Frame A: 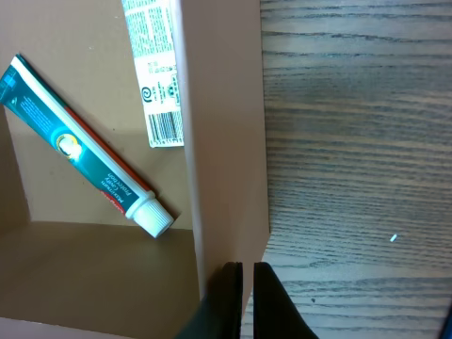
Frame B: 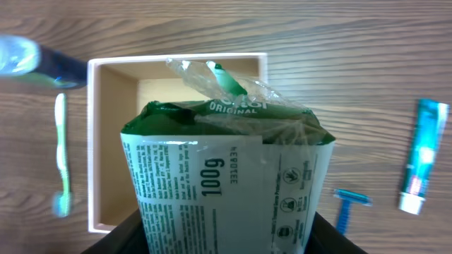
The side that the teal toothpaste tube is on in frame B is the right.
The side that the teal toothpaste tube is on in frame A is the left.
